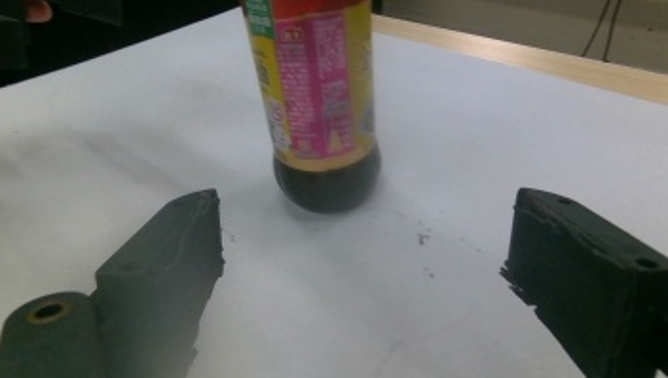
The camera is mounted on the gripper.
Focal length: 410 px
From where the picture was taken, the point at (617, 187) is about 24.4 cm away.
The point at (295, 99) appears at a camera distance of 19.6 cm.
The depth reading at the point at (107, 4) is 25.2 cm.
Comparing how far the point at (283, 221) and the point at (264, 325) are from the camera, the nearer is the point at (264, 325).
